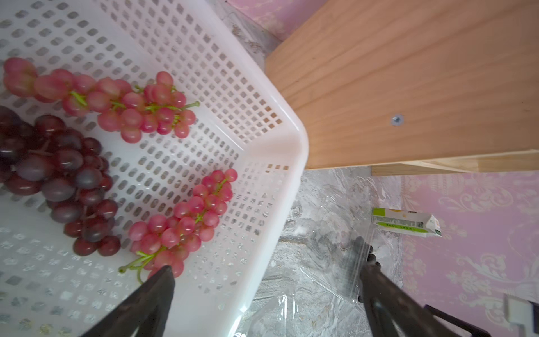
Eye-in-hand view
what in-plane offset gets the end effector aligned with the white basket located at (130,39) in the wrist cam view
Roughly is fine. left by 160 mm and up by 112 mm
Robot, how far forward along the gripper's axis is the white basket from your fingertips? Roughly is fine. approximately 197 mm
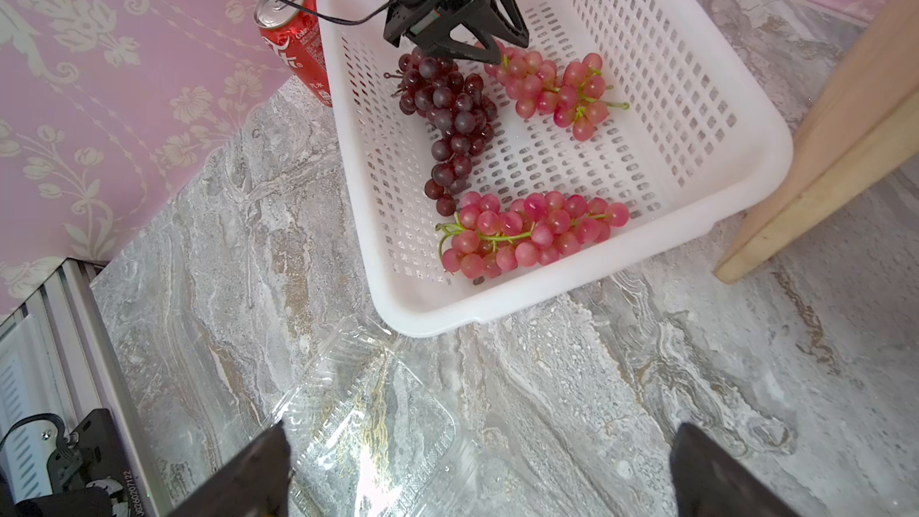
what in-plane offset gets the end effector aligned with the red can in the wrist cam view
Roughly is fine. left by 172 mm and up by 79 mm
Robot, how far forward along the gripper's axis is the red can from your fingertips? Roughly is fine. approximately 333 mm
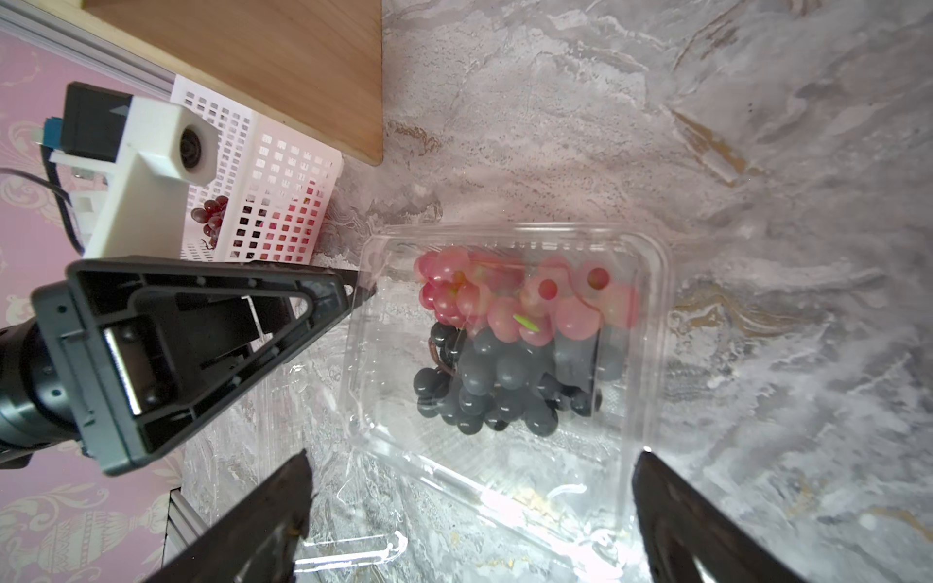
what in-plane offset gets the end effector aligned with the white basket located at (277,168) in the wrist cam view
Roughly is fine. left by 180 mm and up by 43 mm
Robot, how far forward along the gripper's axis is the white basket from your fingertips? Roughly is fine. approximately 255 mm
